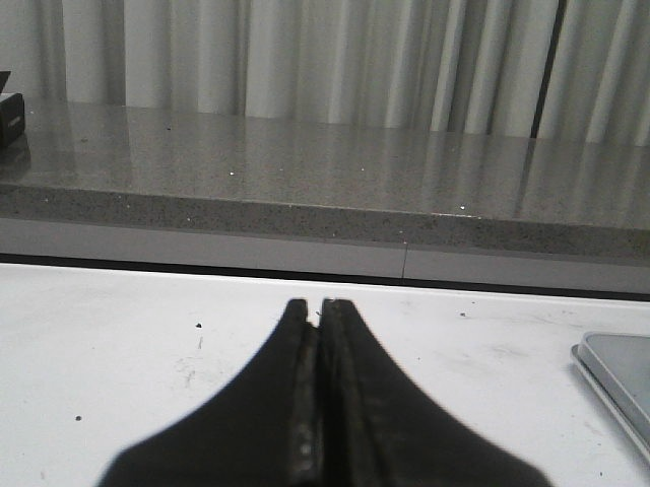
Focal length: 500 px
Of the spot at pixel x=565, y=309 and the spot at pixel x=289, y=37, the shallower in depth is the spot at pixel x=565, y=309.
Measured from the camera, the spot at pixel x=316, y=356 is 10 cm away.
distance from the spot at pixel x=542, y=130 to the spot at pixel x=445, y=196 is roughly 52 cm
